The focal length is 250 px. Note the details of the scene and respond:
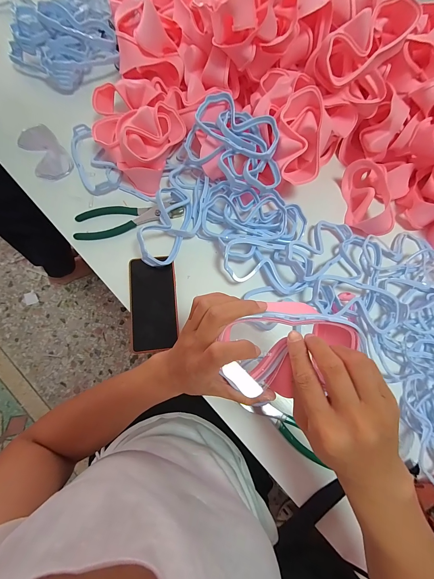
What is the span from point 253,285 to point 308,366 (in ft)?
0.87

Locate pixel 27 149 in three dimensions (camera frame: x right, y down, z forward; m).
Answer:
(-0.384, -0.282, 0.516)

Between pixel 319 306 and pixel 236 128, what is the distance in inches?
13.16

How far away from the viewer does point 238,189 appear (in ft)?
1.48

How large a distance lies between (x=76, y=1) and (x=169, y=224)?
638mm

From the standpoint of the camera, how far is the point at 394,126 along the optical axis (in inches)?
18.14

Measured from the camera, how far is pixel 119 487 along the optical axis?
230mm

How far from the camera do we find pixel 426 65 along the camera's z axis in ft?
1.51

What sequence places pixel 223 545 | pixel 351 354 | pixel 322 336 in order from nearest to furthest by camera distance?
pixel 351 354, pixel 223 545, pixel 322 336

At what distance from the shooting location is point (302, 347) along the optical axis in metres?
0.22

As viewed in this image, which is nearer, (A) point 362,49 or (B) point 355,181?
(A) point 362,49

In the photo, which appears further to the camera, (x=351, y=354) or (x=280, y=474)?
(x=280, y=474)

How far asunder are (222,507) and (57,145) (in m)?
0.68

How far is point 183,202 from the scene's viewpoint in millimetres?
482

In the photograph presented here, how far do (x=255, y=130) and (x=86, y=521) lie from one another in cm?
56.7

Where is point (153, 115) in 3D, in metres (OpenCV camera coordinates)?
(-0.114, -0.312, 0.457)

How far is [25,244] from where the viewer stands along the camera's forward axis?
101.9 cm

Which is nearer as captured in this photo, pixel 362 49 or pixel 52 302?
pixel 362 49

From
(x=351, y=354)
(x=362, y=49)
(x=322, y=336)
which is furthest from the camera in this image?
(x=362, y=49)

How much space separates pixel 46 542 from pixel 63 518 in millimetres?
20

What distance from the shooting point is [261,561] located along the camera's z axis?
0.757ft

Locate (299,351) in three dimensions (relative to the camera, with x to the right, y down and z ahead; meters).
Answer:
(0.071, 0.053, 0.218)

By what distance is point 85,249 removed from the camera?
0.47m
